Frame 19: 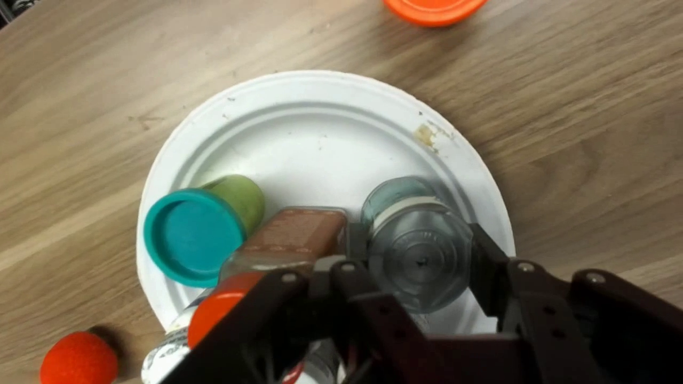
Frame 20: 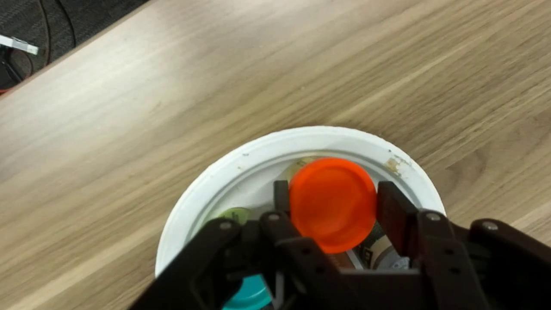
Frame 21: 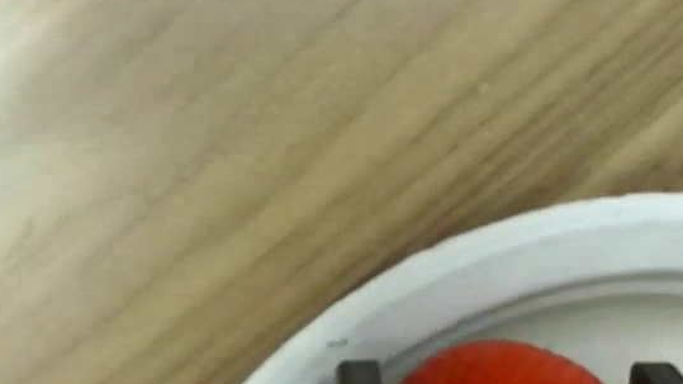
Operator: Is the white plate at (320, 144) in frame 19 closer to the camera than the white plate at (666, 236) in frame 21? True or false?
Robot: false
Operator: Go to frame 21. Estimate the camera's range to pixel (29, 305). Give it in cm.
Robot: 19.0cm
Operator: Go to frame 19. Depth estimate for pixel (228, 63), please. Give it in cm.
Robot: 22.2cm
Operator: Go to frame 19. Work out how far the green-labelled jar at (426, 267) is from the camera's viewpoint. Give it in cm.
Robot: 16.1cm
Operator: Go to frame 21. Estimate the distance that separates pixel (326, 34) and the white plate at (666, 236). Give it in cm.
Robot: 7.7cm
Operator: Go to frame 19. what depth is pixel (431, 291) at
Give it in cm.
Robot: 16.2cm
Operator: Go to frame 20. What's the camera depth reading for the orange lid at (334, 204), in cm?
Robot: 16.8cm
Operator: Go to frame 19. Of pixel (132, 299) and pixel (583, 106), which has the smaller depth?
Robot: pixel (583, 106)
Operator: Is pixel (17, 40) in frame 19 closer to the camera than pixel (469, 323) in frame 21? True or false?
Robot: false
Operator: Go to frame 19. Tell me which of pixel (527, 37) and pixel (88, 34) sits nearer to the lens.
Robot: pixel (527, 37)
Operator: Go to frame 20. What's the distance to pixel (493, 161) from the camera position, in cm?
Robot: 24.9cm
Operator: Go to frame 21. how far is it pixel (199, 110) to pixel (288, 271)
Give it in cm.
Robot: 3.8cm
